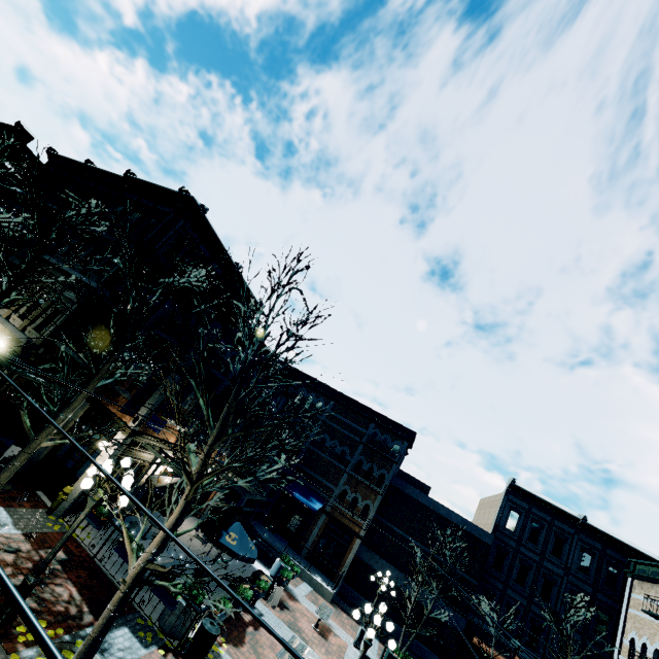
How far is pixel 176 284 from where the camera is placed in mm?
12047

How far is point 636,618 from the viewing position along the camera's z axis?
1894 centimetres

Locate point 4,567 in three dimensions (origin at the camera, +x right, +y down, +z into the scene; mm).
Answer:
(-8103, 5946, 8219)

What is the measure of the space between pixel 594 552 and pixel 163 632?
95.3 feet

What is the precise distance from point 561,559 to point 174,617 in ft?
89.7

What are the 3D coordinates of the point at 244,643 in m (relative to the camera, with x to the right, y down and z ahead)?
(-2.94, 10.85, 11.41)

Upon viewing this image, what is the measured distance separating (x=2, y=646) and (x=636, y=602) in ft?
96.7

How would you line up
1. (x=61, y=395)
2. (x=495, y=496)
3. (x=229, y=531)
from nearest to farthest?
1. (x=61, y=395)
2. (x=229, y=531)
3. (x=495, y=496)

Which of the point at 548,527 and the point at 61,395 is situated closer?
the point at 61,395

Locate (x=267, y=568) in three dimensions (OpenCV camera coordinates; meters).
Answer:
(-3.62, 13.93, 19.17)

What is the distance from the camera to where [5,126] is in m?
27.4

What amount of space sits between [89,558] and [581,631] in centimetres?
3013

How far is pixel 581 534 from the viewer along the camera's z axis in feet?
80.5

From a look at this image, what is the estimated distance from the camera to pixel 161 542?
719 centimetres

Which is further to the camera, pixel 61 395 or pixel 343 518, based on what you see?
pixel 343 518

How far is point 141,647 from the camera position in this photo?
8516mm

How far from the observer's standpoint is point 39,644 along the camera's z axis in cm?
108

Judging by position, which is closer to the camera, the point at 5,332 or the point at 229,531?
the point at 229,531

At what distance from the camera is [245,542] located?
42.8ft

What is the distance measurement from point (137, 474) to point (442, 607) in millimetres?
22340

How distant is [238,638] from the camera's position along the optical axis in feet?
37.4

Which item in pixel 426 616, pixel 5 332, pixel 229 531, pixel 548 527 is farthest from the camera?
pixel 548 527

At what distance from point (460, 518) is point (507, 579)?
4.81 meters
